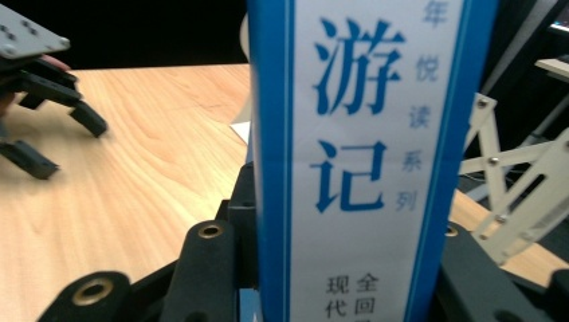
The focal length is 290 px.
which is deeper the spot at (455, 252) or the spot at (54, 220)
the spot at (54, 220)

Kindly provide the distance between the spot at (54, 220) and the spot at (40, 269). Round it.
~2in

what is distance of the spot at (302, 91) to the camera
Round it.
~2in

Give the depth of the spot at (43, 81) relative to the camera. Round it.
~12in

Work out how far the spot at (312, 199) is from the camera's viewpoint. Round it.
~2in

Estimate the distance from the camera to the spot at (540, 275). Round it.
~13in

